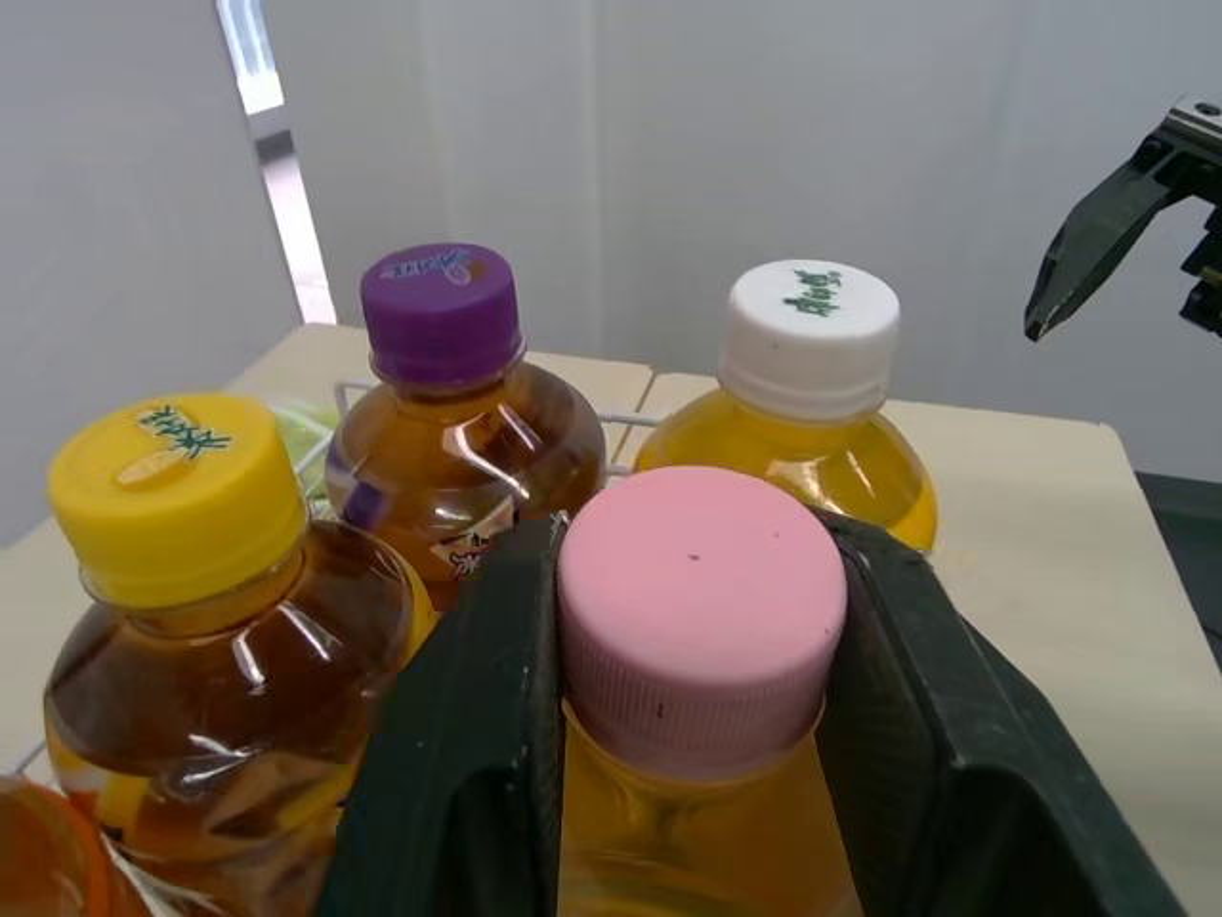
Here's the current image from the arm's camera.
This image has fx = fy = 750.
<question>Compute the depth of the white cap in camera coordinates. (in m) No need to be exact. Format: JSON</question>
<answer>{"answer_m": 0.12}</answer>
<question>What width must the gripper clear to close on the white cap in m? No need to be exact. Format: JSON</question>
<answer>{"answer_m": 0.03}</answer>
